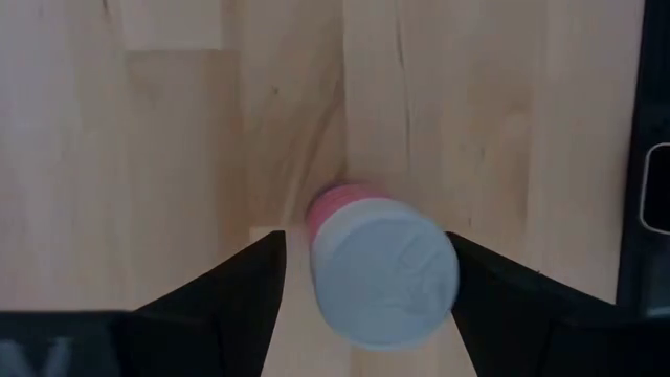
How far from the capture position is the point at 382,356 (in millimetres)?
174

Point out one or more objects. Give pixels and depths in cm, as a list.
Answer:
- white cap (386,274): 8.4 cm

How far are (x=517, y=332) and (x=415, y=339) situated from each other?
1.06 inches

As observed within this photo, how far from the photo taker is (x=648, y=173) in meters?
0.17

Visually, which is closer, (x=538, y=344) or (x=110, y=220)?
(x=538, y=344)

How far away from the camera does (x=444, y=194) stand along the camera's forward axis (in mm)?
166

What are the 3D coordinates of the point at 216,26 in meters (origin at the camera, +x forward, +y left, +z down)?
(0.144, 0.052, -0.070)

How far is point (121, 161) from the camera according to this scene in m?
0.15

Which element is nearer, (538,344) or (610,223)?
(538,344)

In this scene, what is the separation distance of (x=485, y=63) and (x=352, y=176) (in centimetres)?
8.3

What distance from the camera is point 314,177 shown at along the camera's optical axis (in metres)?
0.16

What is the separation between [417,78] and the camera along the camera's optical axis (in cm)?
15.7

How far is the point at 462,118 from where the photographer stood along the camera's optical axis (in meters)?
0.16

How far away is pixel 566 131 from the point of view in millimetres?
170

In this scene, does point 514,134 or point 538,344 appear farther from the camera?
point 514,134

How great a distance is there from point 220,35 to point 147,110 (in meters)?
0.04

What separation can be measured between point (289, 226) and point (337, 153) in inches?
1.61

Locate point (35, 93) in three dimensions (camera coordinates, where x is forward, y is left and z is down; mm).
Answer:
(139, 125, -41)
